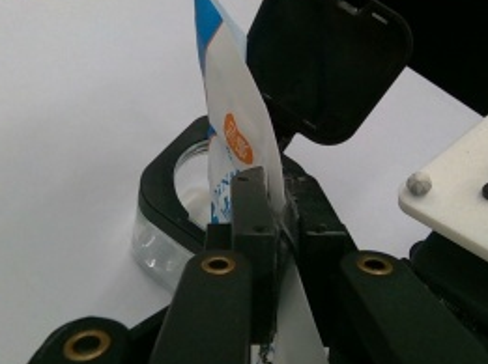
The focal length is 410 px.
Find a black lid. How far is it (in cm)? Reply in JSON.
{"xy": [328, 47], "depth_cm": 19.4}
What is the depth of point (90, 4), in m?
0.370
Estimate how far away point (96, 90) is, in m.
0.318
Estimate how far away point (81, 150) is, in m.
0.286
